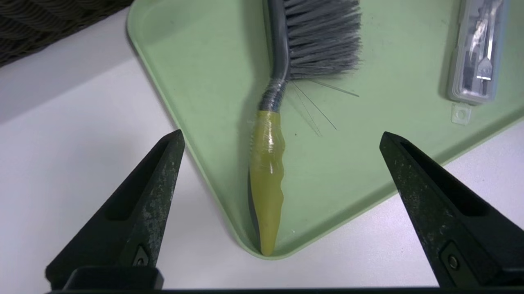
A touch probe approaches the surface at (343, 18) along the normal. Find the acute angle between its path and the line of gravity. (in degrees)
16°
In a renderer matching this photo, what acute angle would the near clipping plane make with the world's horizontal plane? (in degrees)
7°
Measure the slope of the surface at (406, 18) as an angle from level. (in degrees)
0°
